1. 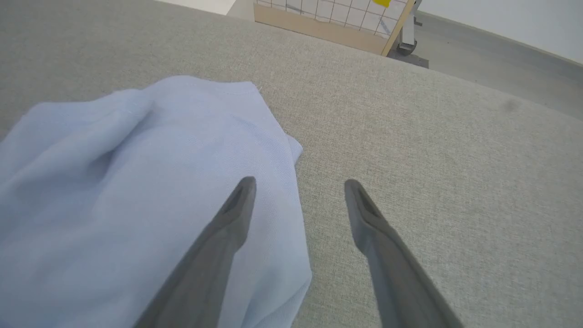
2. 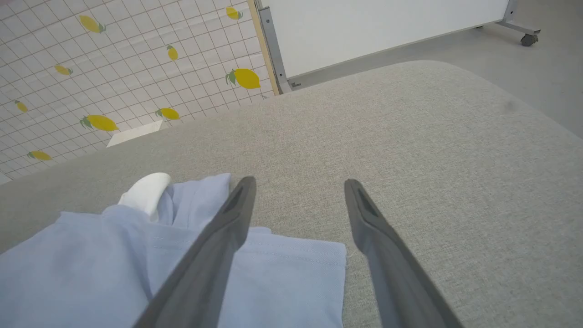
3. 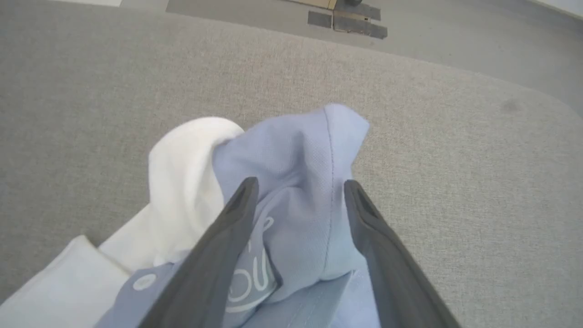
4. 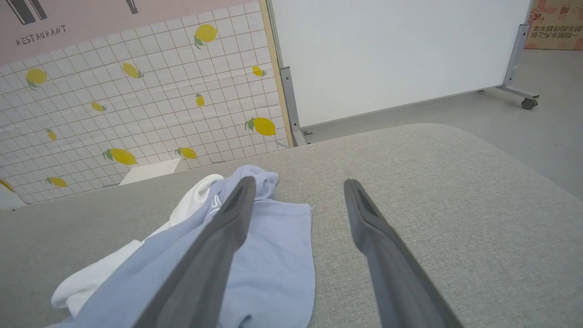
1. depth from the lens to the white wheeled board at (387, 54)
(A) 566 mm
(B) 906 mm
B
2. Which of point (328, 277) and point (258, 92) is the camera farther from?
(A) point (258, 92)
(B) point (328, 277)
A
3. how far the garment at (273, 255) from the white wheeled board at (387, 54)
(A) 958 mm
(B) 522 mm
A
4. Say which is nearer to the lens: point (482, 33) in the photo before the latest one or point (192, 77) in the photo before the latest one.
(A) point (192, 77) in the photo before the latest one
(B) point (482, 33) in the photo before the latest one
A
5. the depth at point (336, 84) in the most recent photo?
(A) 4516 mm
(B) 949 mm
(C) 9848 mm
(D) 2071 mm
B
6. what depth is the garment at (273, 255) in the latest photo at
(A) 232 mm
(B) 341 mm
A
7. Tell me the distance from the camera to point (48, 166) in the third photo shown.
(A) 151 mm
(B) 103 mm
A
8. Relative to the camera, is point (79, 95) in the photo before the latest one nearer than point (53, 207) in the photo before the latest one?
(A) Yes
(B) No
B
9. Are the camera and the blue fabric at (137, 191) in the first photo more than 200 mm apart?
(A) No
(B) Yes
A
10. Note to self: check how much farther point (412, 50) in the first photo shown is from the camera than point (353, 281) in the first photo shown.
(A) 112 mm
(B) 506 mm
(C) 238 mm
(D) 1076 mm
B
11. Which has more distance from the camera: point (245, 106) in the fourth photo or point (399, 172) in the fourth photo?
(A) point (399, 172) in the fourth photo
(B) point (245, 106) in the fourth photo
B
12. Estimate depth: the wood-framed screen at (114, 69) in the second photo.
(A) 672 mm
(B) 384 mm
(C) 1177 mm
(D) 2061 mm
A
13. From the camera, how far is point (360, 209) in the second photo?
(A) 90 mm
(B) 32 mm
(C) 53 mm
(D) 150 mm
A
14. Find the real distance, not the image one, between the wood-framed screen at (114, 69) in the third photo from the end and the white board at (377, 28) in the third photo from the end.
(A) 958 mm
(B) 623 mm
A
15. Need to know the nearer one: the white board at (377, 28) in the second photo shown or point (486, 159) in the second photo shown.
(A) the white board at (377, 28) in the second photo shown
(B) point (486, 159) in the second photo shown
B
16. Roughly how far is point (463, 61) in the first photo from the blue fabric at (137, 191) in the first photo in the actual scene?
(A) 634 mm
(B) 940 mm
B
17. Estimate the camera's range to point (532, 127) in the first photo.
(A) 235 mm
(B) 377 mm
A
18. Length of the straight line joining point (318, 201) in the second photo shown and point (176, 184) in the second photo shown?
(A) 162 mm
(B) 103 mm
A
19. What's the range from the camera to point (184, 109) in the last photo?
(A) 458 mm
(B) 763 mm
B
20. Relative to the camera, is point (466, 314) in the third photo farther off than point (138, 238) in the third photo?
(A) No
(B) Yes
B
